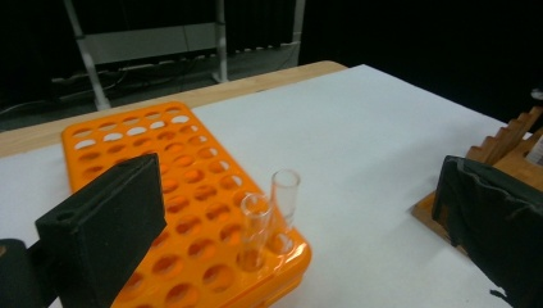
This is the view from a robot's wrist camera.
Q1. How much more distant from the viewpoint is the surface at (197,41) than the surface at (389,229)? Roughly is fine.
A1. 145 centimeters

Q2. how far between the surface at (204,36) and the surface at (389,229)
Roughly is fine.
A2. 174 centimeters

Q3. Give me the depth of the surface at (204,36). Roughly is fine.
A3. 172 centimeters

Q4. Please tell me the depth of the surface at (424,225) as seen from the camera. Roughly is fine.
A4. 27 centimeters

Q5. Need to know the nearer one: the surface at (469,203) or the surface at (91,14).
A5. The surface at (469,203)

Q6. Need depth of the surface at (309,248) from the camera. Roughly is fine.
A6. 19 centimeters

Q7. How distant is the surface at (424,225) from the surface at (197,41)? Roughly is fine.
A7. 174 centimeters

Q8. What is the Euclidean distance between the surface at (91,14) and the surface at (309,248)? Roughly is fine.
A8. 189 centimeters

